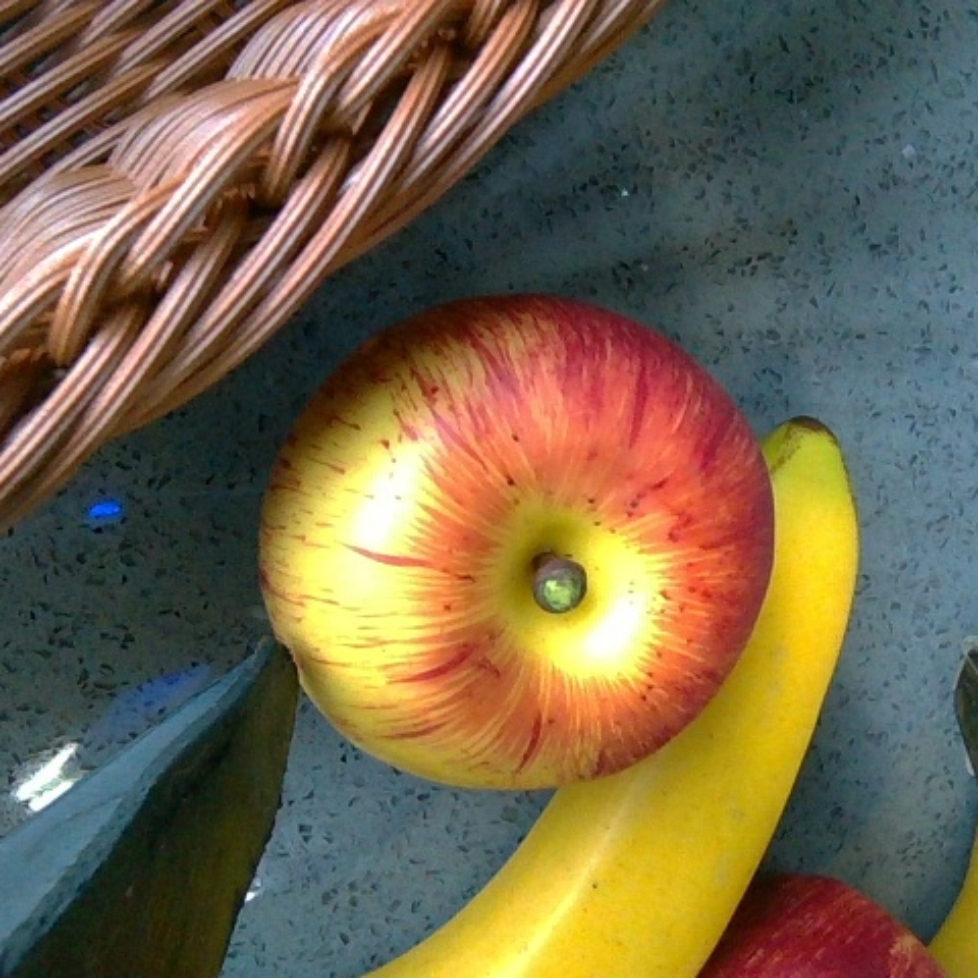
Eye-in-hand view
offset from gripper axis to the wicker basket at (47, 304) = left by 5 cm, then up by 5 cm
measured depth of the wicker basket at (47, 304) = 7 cm
